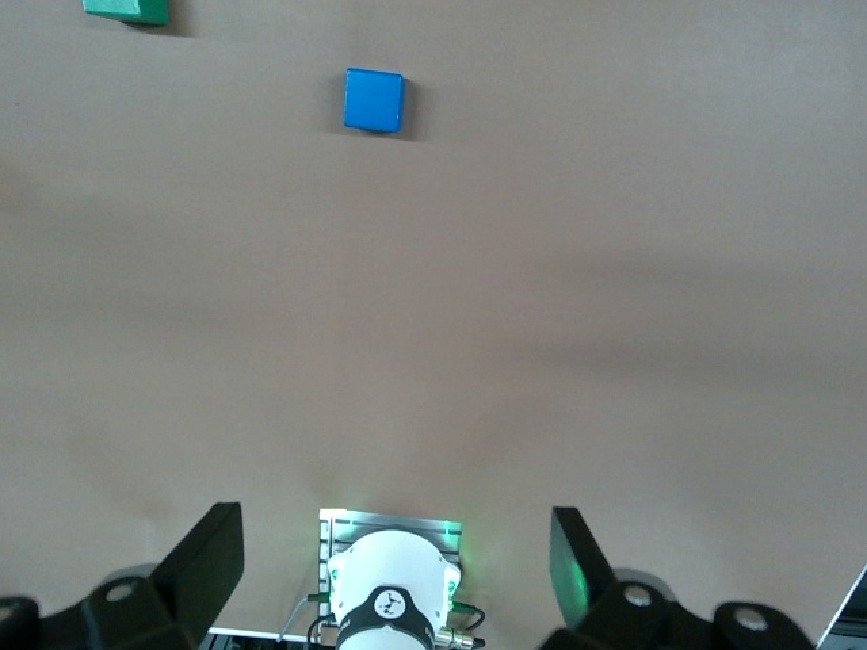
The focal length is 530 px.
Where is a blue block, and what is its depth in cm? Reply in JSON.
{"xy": [374, 94], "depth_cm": 47.1}
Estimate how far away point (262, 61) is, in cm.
50.3
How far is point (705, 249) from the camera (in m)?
0.565
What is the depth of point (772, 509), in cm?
70.1
